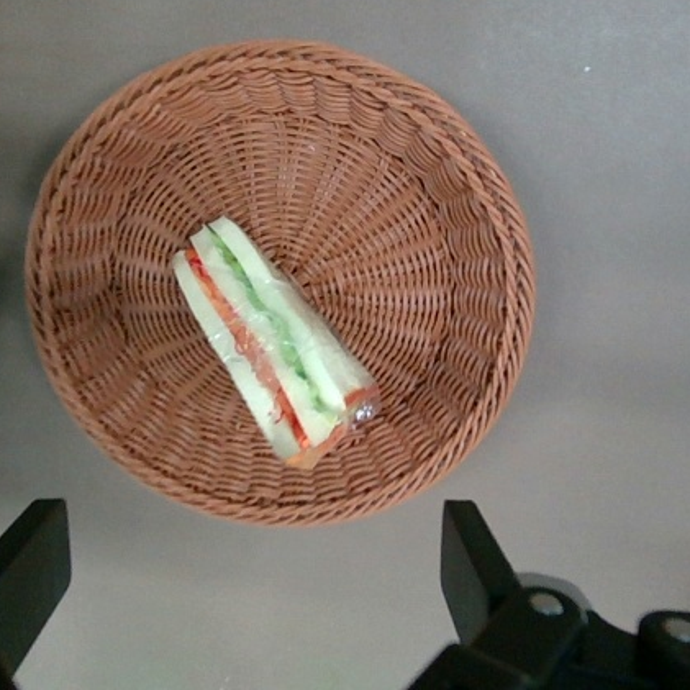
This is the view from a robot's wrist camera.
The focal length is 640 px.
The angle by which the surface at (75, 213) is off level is 58°.
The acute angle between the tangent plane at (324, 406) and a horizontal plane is 44°.
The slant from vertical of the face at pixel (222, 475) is 30°.
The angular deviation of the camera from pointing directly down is 22°.
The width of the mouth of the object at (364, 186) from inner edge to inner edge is 27.5 cm.
